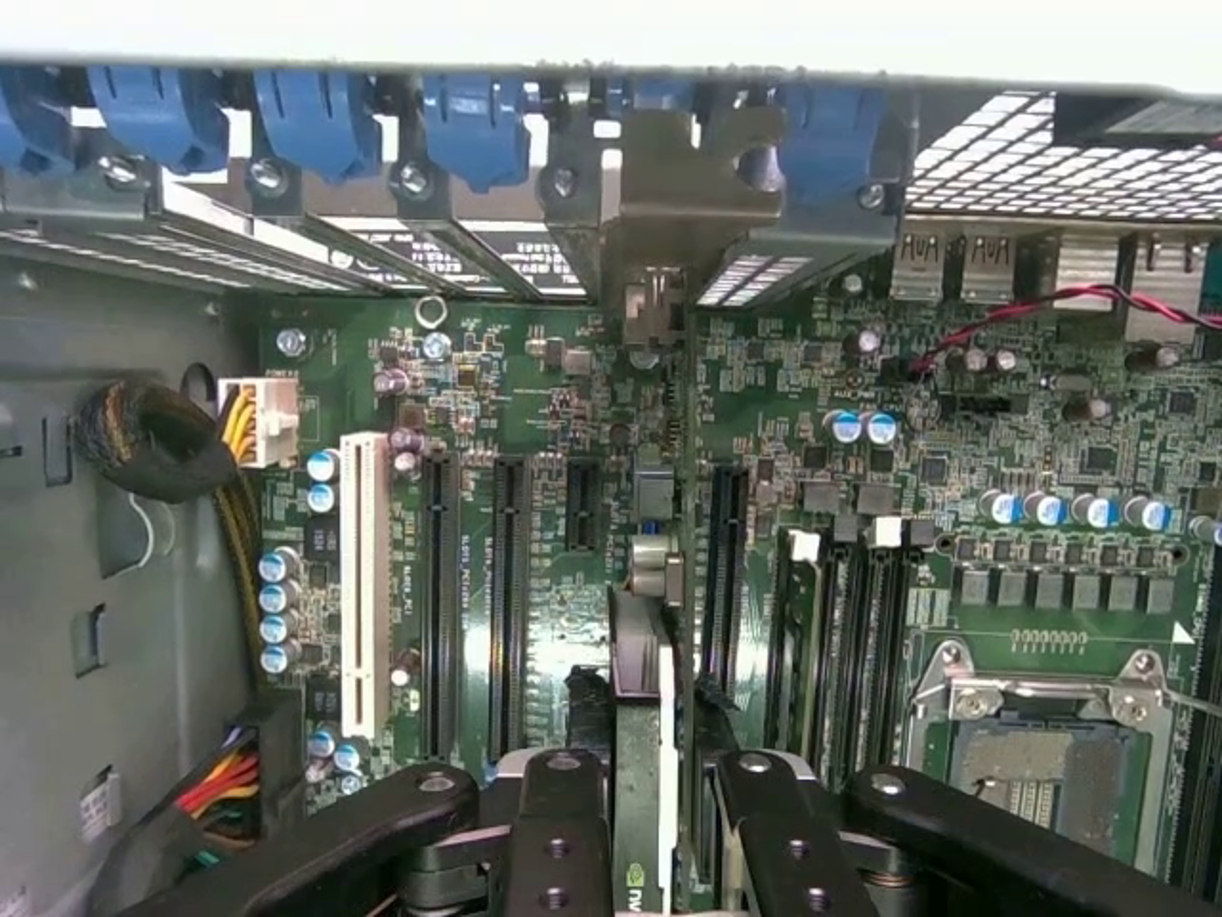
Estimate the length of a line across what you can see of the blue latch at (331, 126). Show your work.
Actual size ~ 1.4 cm
Opposite edges: (262, 126), (379, 126)
Apparent size = 379 - 262 = 117 px
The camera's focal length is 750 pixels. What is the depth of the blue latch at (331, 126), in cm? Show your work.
Depth = focal length * actual size / apparent size = 750 * 1.4 / 117 = 9.0 cm
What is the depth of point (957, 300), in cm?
20.2
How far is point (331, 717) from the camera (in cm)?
22.2
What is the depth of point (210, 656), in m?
0.209
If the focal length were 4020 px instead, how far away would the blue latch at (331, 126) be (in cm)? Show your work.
Depth = focal length * actual size / apparent size = 4020 * 1.4 / 117 = 48.1 cm
